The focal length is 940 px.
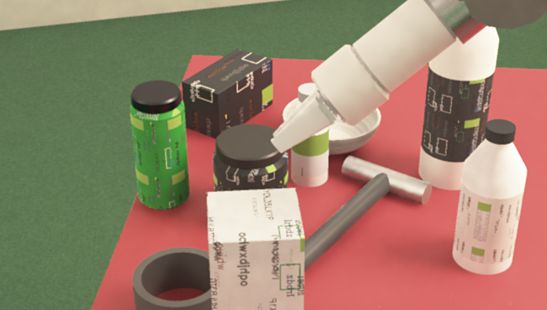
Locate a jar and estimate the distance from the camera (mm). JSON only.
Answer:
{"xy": [160, 144], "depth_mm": 1054}

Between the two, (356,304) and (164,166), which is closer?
(356,304)

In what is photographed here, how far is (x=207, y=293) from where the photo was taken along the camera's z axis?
2.979 feet

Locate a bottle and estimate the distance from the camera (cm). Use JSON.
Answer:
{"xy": [489, 202], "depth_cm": 95.7}

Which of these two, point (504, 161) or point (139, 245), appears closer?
point (504, 161)

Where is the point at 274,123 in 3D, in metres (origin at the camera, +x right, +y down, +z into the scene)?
(0.001, -0.044, 1.282)

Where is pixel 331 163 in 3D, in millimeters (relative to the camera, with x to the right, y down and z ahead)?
(74, 11, 1195)

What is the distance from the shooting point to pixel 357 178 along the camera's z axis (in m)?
1.147

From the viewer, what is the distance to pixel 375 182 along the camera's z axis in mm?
1112

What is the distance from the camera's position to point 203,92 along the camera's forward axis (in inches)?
48.00

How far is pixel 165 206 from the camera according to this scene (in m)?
1.100

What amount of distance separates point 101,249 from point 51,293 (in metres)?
0.196

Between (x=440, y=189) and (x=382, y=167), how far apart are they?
0.248ft

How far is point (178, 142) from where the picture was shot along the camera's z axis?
1065mm

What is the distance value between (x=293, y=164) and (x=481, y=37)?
271mm

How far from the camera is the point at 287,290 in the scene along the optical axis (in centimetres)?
76.7

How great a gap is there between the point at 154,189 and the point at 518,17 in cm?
49.9

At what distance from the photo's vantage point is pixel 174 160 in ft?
3.520

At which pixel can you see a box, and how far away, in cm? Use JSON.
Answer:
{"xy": [227, 93], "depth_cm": 122.3}

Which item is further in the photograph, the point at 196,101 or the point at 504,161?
the point at 196,101
